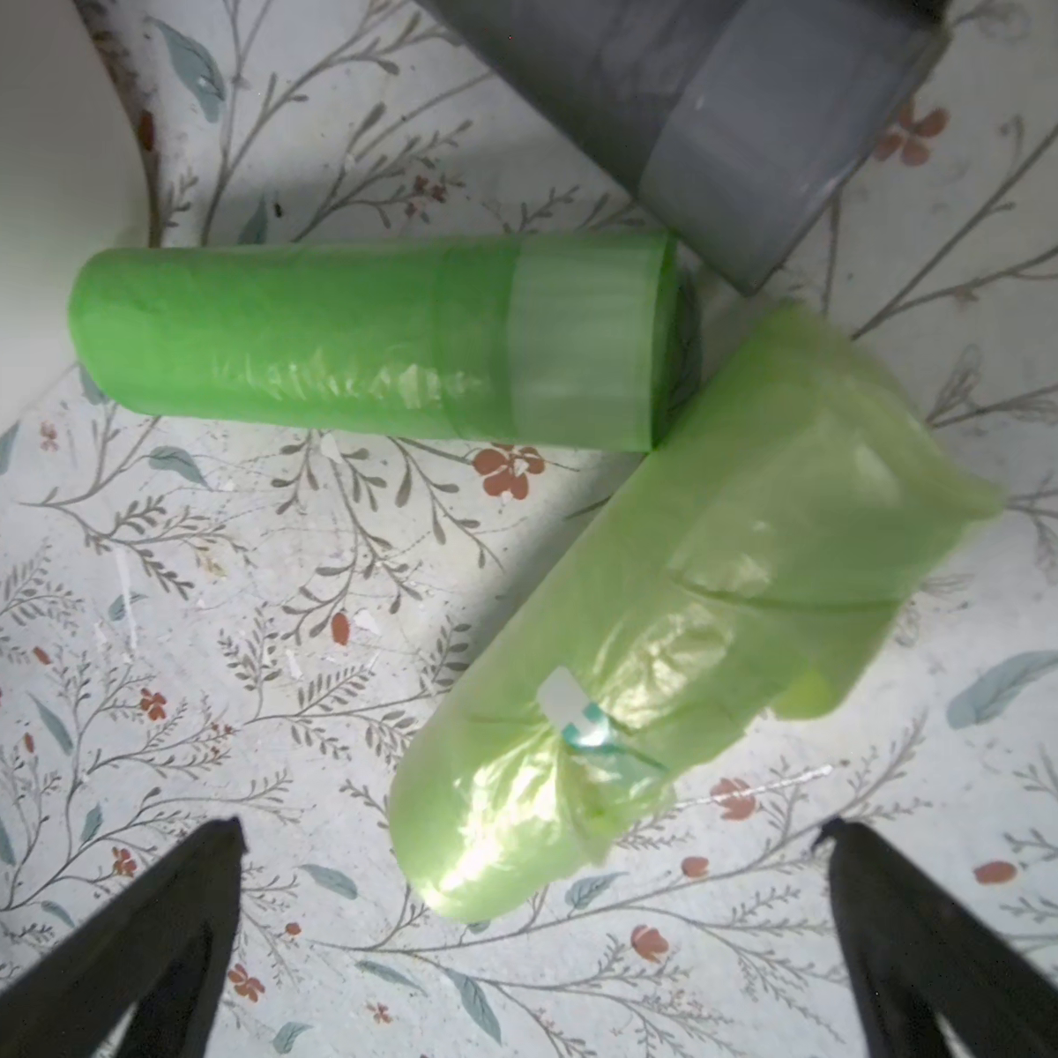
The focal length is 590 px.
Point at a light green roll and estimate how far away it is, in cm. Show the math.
Pixel: (716, 607)
Edge pixels: (563, 558), (752, 717)
Apparent span = √((752 − 563)² + (717 − 558)²) = 247 px
Actual span ≈ 4.7 cm
Depth = focal length × actual span ÷ apparent span = 590 × 4.7 ÷ 247 = 11.2 cm
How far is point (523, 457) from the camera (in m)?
0.161
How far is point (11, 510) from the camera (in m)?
0.238
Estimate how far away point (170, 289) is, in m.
0.142
